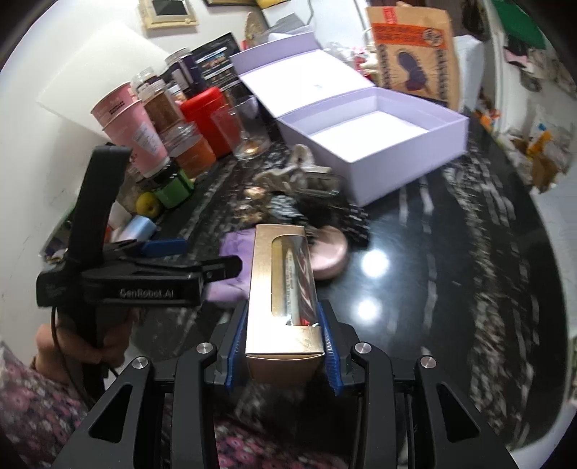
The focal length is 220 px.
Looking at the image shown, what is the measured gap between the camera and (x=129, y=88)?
0.746ft

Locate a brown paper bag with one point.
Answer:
(415,51)

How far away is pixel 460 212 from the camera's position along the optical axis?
18.3cm

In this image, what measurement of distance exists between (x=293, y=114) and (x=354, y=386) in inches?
15.58

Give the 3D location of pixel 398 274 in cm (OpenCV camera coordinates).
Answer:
(9.9, 2.5, 17.4)

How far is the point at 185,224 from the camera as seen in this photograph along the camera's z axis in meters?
0.335

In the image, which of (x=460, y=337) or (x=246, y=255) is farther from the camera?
(x=246, y=255)

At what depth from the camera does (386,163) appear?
0.205m

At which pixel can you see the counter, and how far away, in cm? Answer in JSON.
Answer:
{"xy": [451, 271], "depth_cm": 15.5}

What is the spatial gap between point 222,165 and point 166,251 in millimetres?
267

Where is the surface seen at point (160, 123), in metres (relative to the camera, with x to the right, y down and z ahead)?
(-0.244, -0.242, 0.339)

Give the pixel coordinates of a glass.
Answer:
(245,130)

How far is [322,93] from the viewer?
343mm

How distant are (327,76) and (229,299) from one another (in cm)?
45.5

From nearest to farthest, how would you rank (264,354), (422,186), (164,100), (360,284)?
(264,354) → (360,284) → (422,186) → (164,100)

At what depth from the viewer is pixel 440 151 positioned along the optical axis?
216 millimetres

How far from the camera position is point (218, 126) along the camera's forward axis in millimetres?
345

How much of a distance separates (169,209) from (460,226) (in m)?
0.466

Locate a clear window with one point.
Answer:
[283,289]

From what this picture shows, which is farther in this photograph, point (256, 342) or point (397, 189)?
point (397, 189)

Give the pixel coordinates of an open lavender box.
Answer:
[375, 144]

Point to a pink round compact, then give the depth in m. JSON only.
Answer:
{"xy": [328, 258], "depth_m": 0.184}

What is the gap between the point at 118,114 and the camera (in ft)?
0.750
